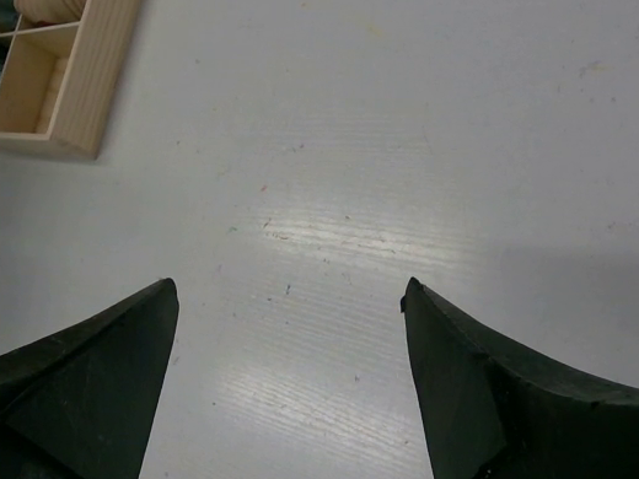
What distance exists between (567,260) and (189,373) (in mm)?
260

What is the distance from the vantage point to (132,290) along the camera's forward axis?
396mm

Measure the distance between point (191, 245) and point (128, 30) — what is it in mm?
240

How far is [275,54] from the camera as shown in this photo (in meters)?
0.376

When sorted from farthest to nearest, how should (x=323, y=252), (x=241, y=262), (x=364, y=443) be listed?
(x=241, y=262)
(x=323, y=252)
(x=364, y=443)

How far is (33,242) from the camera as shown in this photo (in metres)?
0.473

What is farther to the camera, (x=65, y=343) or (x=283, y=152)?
(x=283, y=152)

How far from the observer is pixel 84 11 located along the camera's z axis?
1.450 feet

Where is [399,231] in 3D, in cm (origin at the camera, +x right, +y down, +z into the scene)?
(5.0, -0.5, 30.0)

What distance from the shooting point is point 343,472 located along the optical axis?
0.940 feet

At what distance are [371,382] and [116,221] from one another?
270 mm

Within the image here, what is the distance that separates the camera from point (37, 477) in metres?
0.073

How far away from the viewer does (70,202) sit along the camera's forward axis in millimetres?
458

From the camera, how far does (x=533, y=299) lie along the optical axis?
25.9 centimetres

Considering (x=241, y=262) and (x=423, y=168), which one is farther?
(x=241, y=262)

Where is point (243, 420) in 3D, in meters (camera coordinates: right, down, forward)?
(-0.051, 0.122, 0.324)

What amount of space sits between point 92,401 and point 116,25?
1.486 feet

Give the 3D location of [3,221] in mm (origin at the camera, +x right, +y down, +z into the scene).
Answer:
(-342, -19, 507)

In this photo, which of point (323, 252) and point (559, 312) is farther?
point (323, 252)

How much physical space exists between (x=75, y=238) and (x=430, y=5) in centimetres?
36.3

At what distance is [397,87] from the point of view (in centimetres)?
32.1

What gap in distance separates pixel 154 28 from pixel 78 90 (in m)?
0.094

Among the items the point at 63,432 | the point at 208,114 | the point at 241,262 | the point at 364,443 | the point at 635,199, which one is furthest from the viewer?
the point at 208,114
